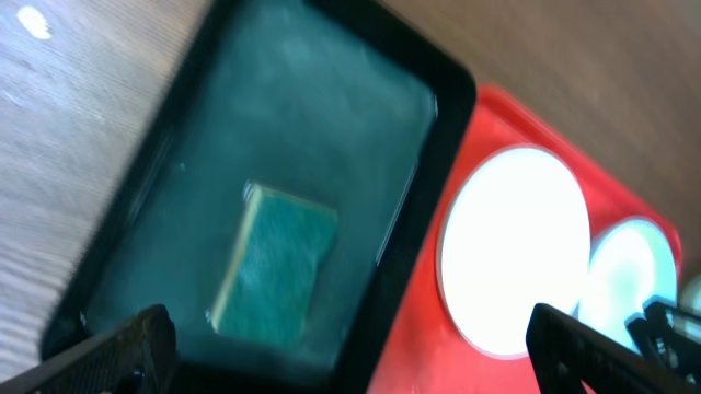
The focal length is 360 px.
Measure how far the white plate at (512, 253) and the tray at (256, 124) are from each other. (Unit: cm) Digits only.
25.7

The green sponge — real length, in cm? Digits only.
9.2

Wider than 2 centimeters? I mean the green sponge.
yes

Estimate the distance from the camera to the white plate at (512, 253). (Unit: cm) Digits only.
33.5

